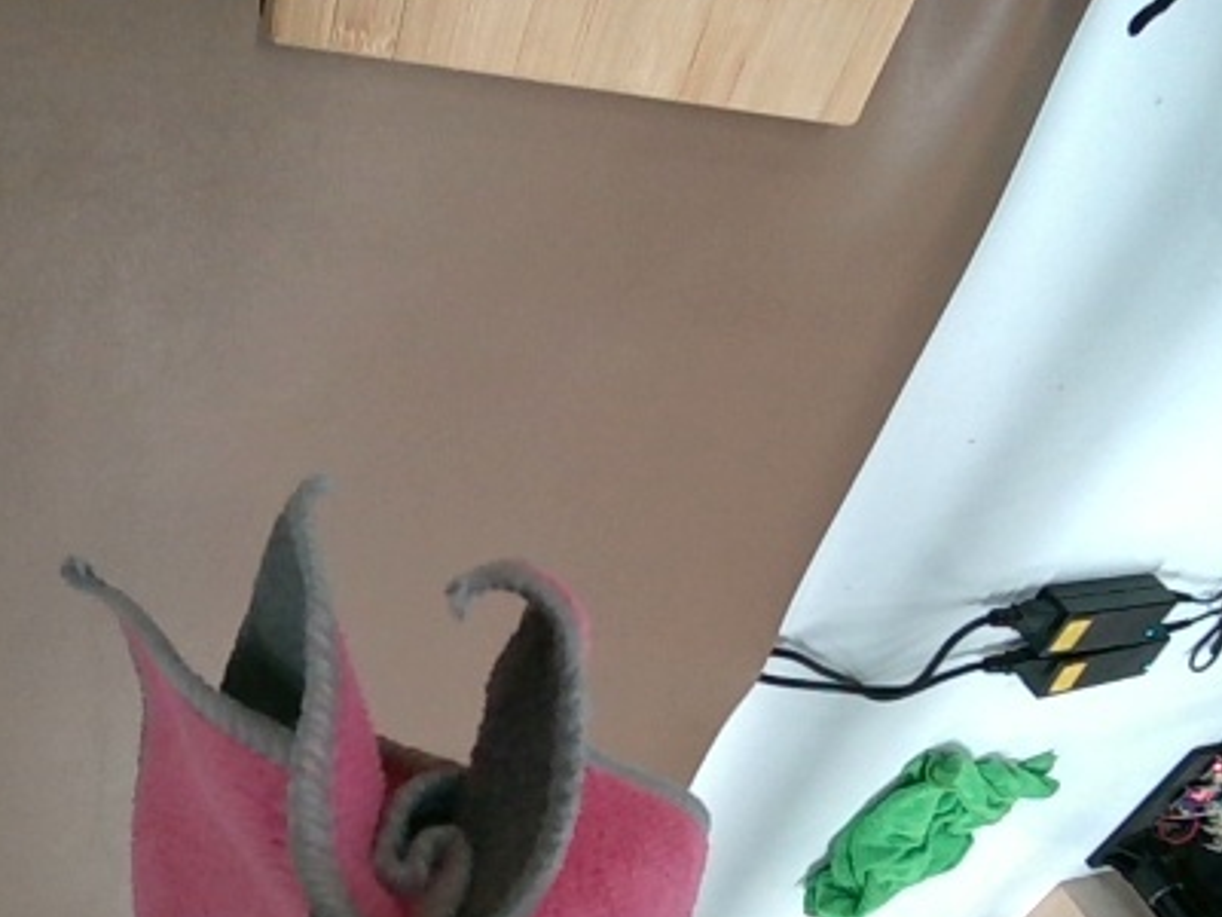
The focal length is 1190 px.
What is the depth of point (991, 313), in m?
0.596
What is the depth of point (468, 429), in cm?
52.9
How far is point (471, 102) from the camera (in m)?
0.420
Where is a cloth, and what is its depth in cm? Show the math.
Pixel: (911, 832)
Endpoints: (808, 907), (1006, 758)
Apparent span = sqrt((1006 - 808)^2 + (907 - 758)^2) = 248 px
Actual span ≈ 20.4 cm
Depth = focal length * actual span / apparent span = 1190 * 20.4 / 248 = 97.9 cm
